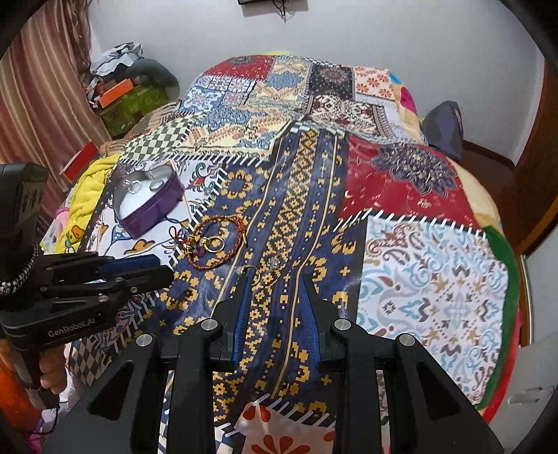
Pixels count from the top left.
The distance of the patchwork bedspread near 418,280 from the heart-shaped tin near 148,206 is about 27 centimetres.
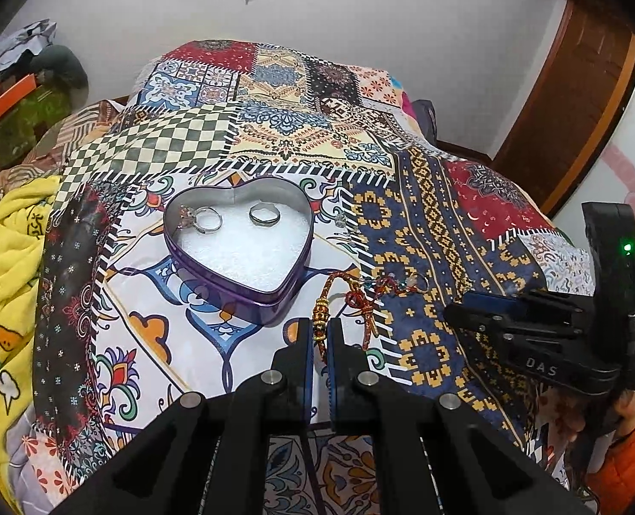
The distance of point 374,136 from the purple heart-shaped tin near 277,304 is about 27 centimetres.
